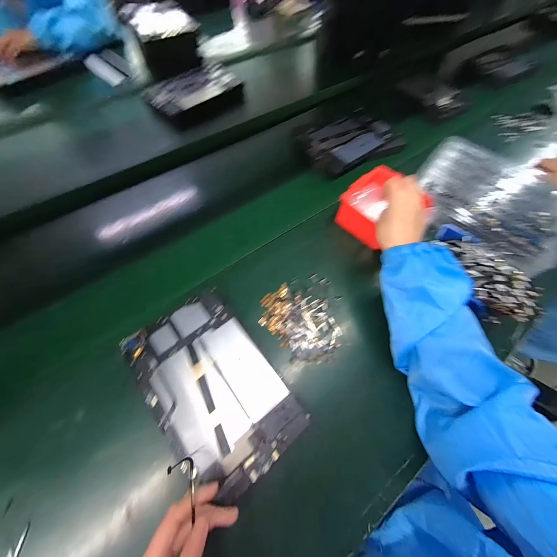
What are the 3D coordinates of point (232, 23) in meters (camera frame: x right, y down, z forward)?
(-0.181, -1.001, 0.943)

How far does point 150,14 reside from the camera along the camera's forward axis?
2.173ft

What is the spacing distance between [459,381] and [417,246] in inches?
6.78

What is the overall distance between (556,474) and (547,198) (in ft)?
1.608

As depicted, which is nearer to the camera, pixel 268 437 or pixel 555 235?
pixel 268 437

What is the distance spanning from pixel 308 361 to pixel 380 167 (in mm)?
378

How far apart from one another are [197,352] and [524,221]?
615 mm

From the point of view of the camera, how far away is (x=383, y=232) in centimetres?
35.8

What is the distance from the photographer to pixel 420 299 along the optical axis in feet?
1.004

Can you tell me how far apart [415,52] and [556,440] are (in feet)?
4.067

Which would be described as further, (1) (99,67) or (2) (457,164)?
(1) (99,67)

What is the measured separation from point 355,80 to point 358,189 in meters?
0.489

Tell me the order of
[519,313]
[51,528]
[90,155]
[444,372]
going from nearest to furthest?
[444,372] → [519,313] → [51,528] → [90,155]

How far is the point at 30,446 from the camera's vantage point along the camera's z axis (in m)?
0.431

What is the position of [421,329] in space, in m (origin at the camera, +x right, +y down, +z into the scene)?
(0.182, 0.064, 0.305)

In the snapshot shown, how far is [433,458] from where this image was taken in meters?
0.284

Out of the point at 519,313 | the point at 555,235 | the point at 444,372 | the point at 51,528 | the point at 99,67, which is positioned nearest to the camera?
the point at 444,372

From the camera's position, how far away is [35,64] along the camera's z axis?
669 millimetres

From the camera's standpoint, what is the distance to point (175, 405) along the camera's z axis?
0.990 feet

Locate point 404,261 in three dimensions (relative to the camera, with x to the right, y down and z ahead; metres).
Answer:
(0.166, -0.023, 0.317)

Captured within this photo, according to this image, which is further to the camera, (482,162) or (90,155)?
(90,155)

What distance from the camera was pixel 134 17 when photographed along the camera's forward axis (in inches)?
25.80

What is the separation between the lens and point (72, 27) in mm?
665
